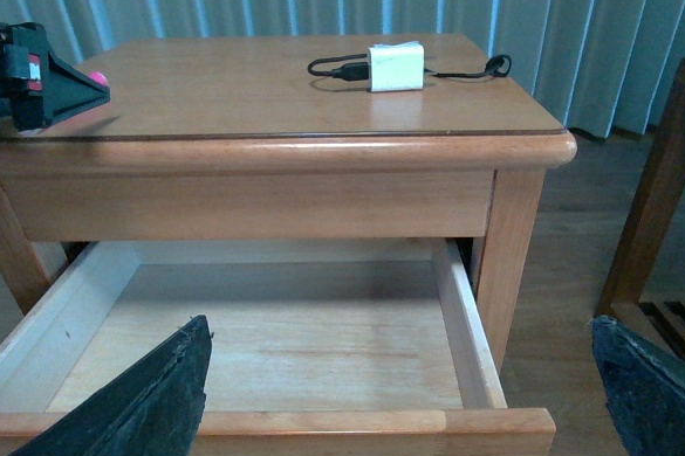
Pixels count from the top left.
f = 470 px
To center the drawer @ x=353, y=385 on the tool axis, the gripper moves 0.011 meters to the left and 0.237 meters down.
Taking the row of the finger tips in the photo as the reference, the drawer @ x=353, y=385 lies below it.
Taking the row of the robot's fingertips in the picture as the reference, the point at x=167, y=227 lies above it.
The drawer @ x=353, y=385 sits 0.303 meters from the gripper's fingertips.
